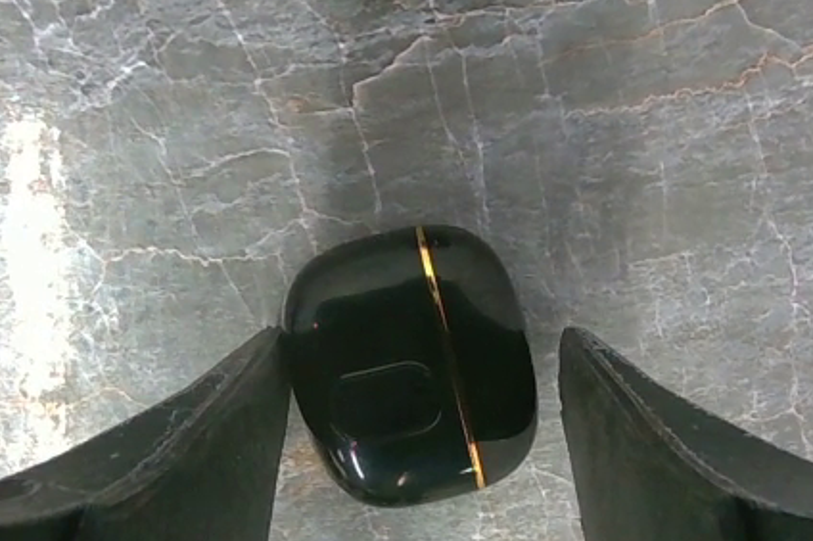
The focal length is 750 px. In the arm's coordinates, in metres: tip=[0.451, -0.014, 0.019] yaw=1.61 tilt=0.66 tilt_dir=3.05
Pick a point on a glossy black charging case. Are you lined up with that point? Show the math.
Glossy black charging case: at (405, 336)
Spot straight below the gripper: (424, 348)
Offset right in the image: about -0.005 m
Offset up in the image: about 0.008 m
Image right, in the arm's axes = (cos(yaw), sin(yaw)) = (cos(1.61), sin(1.61)) = (-0.039, 0.999)
Image up, in the arm's axes = (-sin(yaw), cos(yaw)) = (-0.999, -0.039)
Move = offset right * image right + offset up * image up = -0.005 * (-0.039, 0.999) + 0.008 * (-0.999, -0.039) = (-0.008, -0.005) m
Target = tip + move = (0.451, -0.014) + (-0.008, -0.005) = (0.443, -0.019) m
Length of the move = sqrt((-0.008)^2 + (-0.005)^2) = 0.009 m
Lined up (within 0.02 m)? 0.009 < 0.02, so yes
